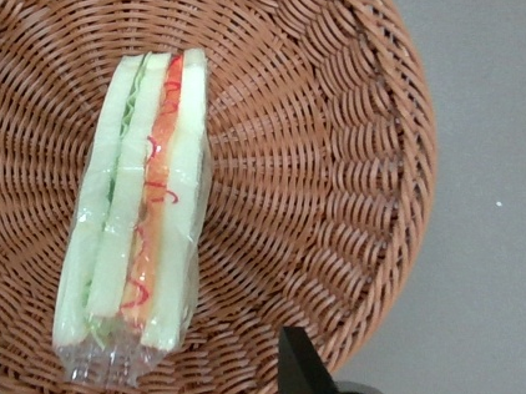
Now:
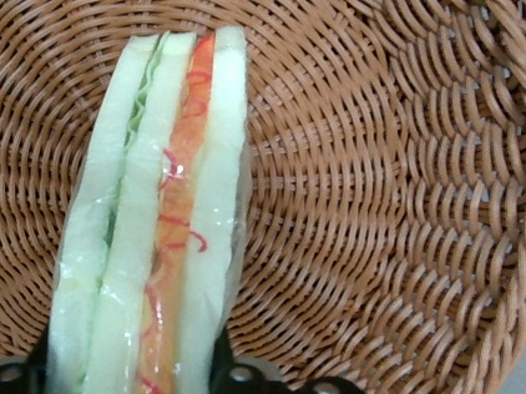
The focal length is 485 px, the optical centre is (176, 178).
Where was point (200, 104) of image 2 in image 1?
[173, 104]
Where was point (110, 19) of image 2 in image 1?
[106, 43]
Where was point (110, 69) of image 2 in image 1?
[107, 80]
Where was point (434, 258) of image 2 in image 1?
[350, 217]
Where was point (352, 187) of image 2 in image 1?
[289, 166]
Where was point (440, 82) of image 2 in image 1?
[347, 87]
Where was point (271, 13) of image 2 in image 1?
[225, 37]
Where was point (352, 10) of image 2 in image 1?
[285, 34]
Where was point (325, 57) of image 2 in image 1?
[266, 69]
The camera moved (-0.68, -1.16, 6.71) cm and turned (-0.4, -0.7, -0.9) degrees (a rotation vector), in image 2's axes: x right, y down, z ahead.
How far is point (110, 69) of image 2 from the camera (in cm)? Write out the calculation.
Match in image 1: (107, 80)
Lens distortion: small
Without the rotation = (107, 80) rotated by (0.4, 0.7, 0.9) degrees = (115, 76)
Disparity in y = 76 - 69 = 7 px, too small to triangulate
Estimated depth ~ 20.6 cm
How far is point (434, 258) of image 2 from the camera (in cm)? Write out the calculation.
Match in image 1: (350, 217)
Lens distortion: small
Without the rotation = (350, 217) rotated by (0.4, 0.7, 0.9) degrees = (356, 217)
Disparity in x = 356 - 434 = -78 px
Pixels from centre = 356 - 176 = 180 px
Depth = (focal length * move right - pixels from centre * move ahead) / disparity = (485 * (-0.68) - 180 * 6.71) / (-78) = (-329.8 - 1207.8) / (-78) = -1537.6 / (-78) = 19.7 cm
